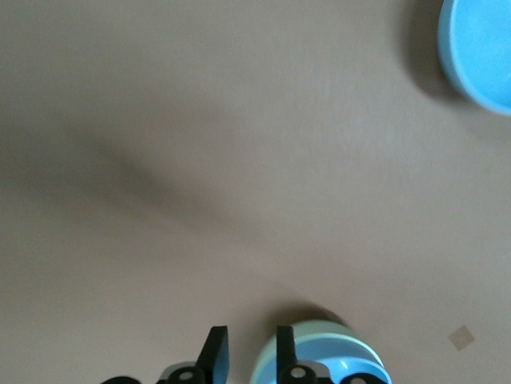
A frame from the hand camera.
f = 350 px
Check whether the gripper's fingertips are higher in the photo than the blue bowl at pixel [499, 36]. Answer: no
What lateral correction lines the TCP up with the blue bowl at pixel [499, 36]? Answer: right: 19.9cm
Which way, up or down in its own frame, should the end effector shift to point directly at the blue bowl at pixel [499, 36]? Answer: up
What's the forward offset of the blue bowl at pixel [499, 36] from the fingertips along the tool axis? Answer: about 14.7cm
